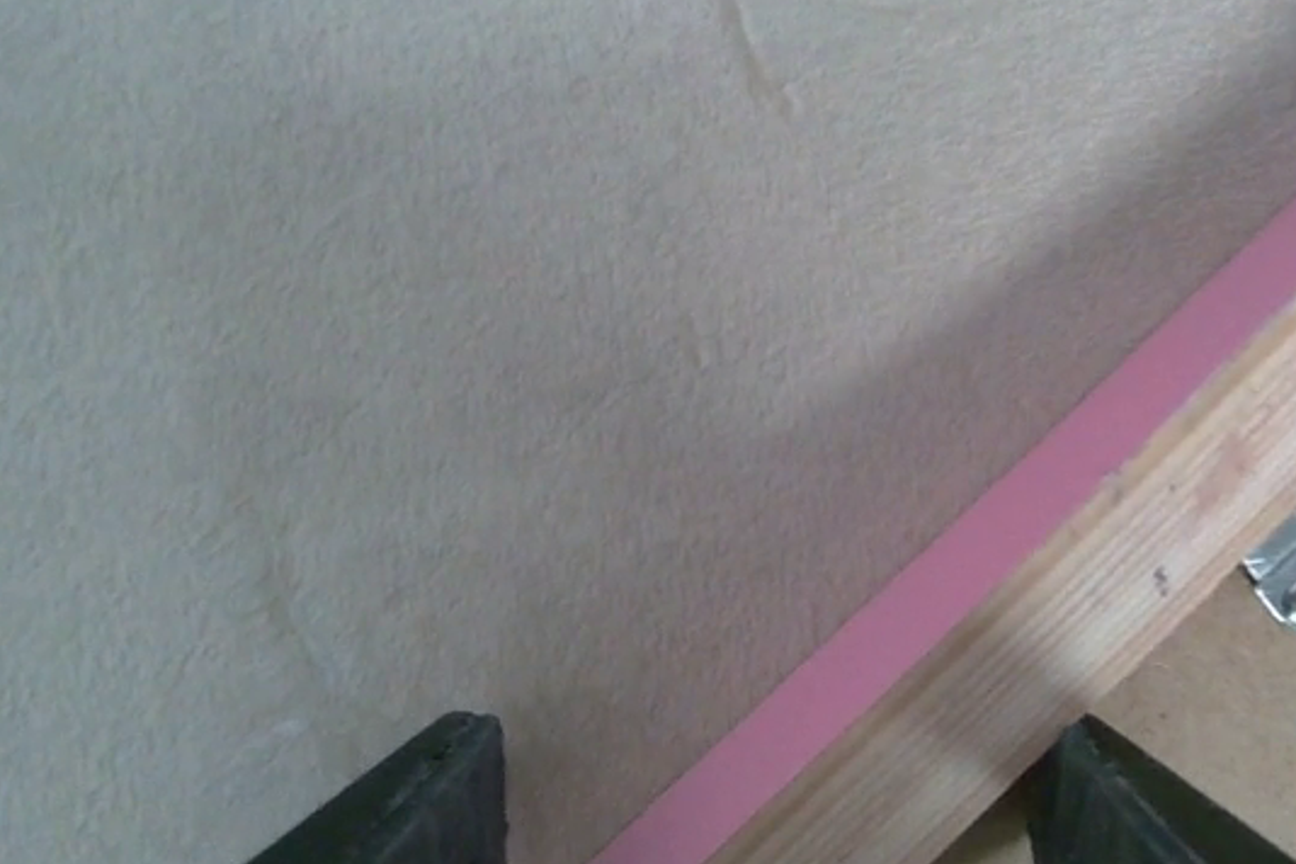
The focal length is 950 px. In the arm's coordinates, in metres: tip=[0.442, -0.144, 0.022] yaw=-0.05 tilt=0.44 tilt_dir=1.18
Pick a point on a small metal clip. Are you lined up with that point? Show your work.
Small metal clip: at (1292, 578)
Going straight down, the gripper lands at: (771, 770)
Offset right in the image ≈ 0.056 m
Offset up in the image ≈ 0.018 m
Image right, in the arm's axes = (cos(yaw), sin(yaw)) = (cos(-0.05), sin(-0.05)) = (0.999, -0.050)
Image up, in the arm's axes = (-sin(yaw), cos(yaw)) = (0.050, 0.999)
Move = offset right × image right + offset up × image up = 0.056 × (0.999, -0.050) + 0.018 × (0.050, 0.999) = (0.057, 0.015) m
Goal = tip + move = (0.442, -0.144) + (0.057, 0.015) = (0.499, -0.129) m
Length of the move = √(0.057² + 0.015²) = 0.059 m
Lined up (within 0.02 m)? 0.059 ≥ 0.02, so no
